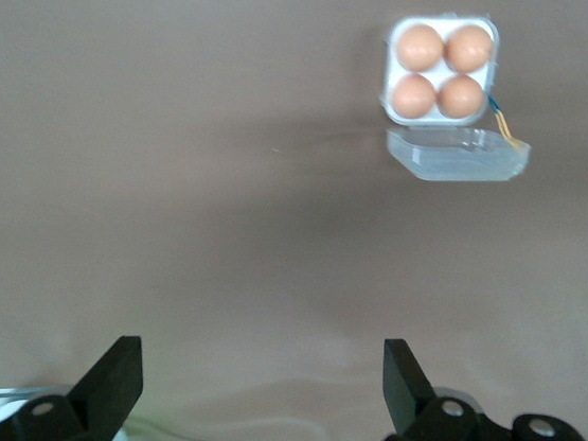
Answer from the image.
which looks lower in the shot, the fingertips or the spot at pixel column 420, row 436 the spot at pixel column 420, row 436
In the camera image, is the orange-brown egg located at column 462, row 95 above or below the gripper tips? above
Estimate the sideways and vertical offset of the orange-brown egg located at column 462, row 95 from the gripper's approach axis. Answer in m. 0.169 m to the right and 0.131 m up
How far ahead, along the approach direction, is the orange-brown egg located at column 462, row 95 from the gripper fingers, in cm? 22.5 cm
